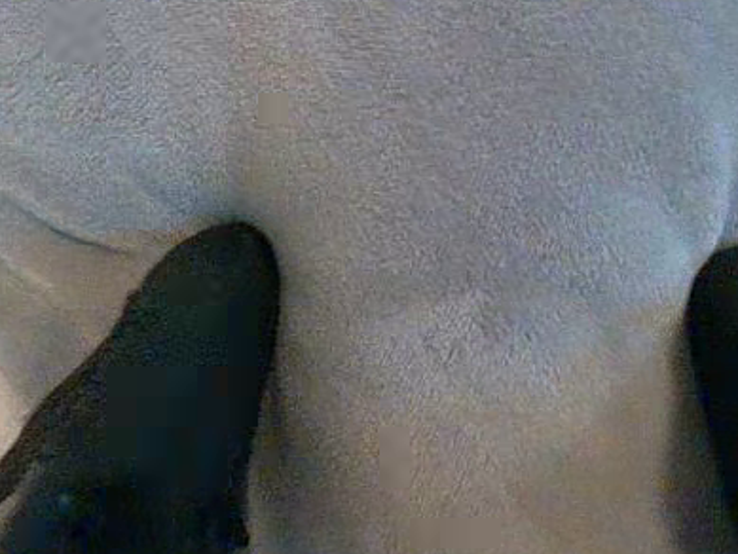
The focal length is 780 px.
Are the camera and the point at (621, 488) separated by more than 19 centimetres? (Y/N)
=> N
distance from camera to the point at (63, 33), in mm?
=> 90 millimetres
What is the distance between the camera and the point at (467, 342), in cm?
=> 8.8 centimetres
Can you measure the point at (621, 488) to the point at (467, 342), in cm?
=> 2.5 centimetres
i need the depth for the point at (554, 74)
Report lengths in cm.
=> 8.2 centimetres
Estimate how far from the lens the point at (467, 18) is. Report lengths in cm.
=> 8.1 centimetres
